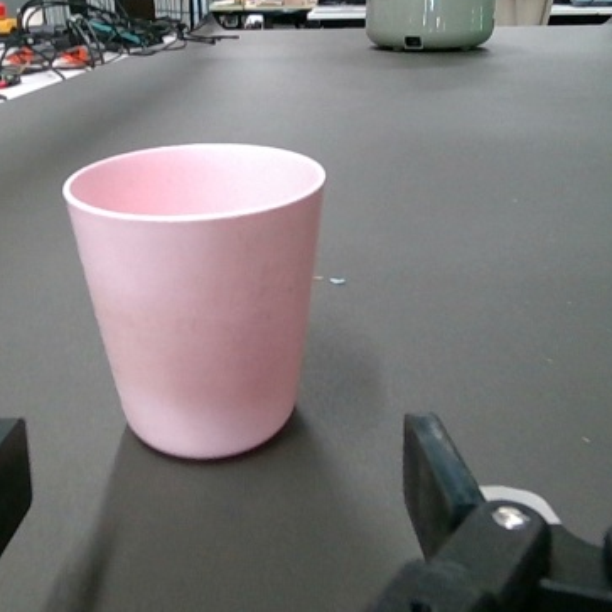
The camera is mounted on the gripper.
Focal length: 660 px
1. With the camera held level facing south, which way from centre lies the pink cup, west or east?
East
2. If this photo were printed on thin paper and viewed from the back against a light, which side would the pink cup be on, left or right?
Right
